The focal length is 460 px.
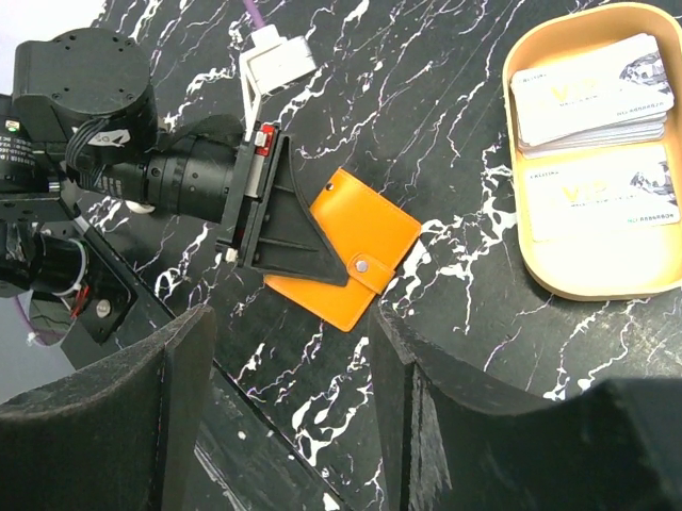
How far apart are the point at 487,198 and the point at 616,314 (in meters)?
0.116

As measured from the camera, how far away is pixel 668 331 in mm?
295

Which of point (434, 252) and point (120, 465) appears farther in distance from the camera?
point (434, 252)

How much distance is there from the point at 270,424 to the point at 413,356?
1.061 ft

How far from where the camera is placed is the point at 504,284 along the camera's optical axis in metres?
0.338

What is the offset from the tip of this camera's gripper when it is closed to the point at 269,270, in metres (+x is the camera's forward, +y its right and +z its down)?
(0.182, -0.035, -0.008)

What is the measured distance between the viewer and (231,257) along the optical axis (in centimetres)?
31.2

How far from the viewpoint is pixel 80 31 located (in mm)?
238

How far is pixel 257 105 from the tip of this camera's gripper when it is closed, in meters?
0.199

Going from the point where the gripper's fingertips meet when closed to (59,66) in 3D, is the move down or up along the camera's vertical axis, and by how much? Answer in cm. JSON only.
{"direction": "up", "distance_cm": 11.7}

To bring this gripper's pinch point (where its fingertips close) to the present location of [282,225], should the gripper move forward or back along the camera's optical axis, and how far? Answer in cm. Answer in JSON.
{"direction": "forward", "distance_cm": 18.4}

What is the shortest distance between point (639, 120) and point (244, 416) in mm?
368

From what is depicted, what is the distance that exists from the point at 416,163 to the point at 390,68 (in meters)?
0.096

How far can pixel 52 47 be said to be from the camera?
9.08 inches

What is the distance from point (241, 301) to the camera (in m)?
0.421

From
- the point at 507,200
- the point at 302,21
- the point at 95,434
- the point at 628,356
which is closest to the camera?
the point at 95,434

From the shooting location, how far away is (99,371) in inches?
3.40

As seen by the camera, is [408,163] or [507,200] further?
[408,163]

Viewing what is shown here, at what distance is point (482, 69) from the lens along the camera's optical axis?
380 mm

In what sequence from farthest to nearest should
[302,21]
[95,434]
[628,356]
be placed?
1. [302,21]
2. [628,356]
3. [95,434]

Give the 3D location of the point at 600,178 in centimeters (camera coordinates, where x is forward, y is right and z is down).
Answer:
(32.2, 17.5, -5.2)

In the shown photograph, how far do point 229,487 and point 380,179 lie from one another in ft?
0.959

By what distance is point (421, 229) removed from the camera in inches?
14.56

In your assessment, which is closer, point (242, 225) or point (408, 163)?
point (242, 225)

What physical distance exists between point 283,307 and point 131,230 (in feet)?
0.716

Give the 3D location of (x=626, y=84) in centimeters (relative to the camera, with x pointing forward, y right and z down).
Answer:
(31.0, 18.5, -11.1)

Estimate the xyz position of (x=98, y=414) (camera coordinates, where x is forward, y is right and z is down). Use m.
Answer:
(0.063, -0.035, 0.023)
